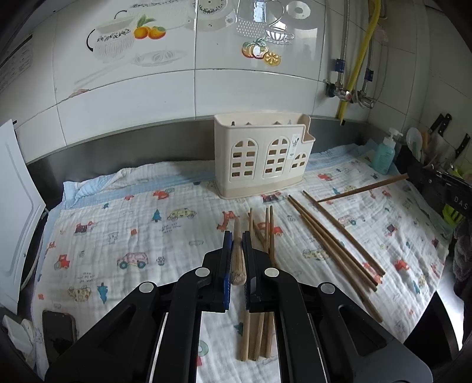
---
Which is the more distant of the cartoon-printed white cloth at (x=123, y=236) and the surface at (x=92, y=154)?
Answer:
the surface at (x=92, y=154)
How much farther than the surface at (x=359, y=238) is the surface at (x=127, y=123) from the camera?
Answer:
~0.05m
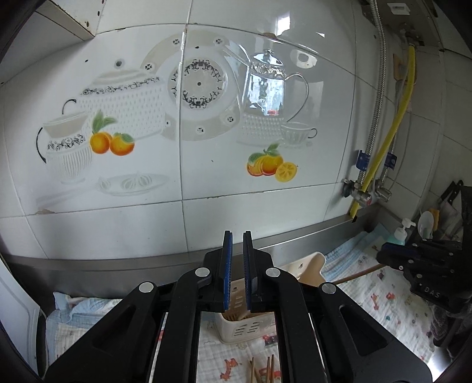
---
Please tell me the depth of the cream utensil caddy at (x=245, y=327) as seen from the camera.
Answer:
~0.20m
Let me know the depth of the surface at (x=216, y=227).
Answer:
~0.31m
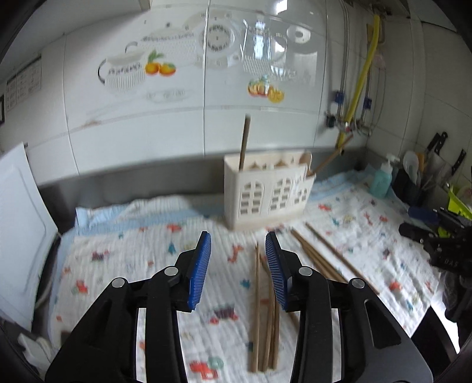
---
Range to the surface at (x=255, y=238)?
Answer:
~0.35m
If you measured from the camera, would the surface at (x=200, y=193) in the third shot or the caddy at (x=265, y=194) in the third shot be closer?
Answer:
the caddy at (x=265, y=194) in the third shot
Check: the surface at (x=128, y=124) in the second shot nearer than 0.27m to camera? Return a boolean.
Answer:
true
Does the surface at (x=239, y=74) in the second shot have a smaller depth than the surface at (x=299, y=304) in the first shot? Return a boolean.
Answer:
false
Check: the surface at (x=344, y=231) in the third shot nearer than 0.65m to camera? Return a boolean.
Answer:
true
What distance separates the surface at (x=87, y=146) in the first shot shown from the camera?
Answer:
~0.29m
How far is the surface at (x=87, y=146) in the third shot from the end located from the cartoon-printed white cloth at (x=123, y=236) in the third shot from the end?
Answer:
~0.22m
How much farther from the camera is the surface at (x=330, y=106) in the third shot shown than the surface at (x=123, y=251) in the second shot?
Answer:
0.20m
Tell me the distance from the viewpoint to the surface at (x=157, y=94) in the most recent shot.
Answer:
~0.31m
